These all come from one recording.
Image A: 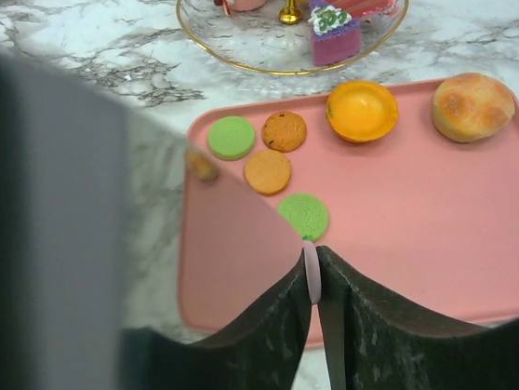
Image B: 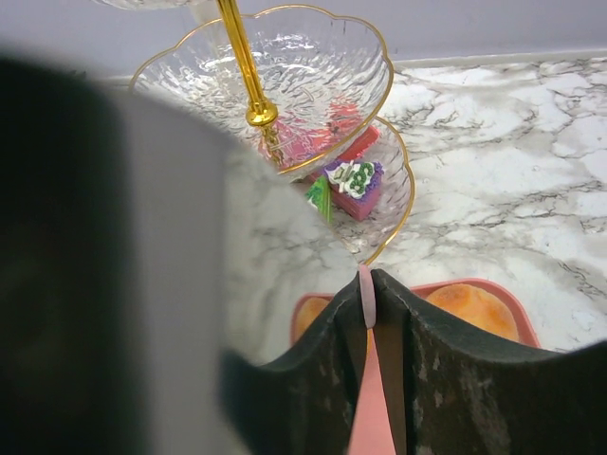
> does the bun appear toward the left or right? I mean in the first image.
Right
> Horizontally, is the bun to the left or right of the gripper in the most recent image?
Right
